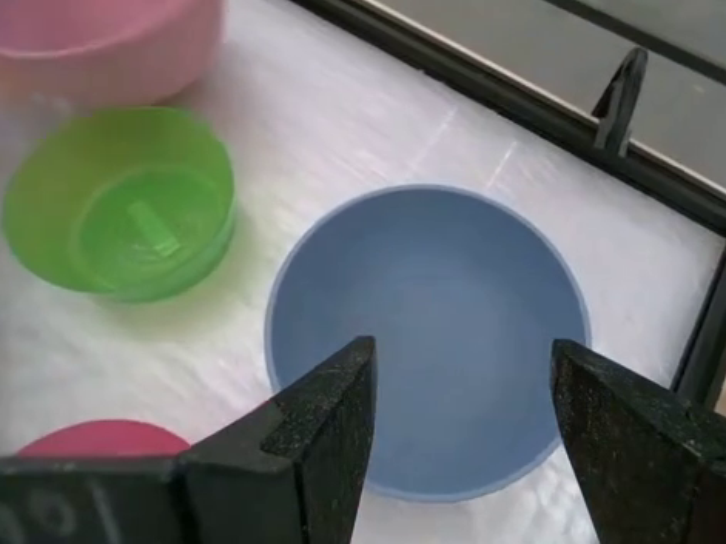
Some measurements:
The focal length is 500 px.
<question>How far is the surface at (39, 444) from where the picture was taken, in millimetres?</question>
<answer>about 238 mm</answer>
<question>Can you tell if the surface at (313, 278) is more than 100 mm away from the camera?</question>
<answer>yes</answer>
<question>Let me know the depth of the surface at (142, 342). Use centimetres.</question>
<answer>about 30.5 cm</answer>
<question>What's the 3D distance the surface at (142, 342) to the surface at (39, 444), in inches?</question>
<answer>about 3.1 in</answer>
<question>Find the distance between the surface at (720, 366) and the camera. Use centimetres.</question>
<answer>about 27.0 cm</answer>
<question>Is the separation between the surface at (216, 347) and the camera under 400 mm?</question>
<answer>yes</answer>
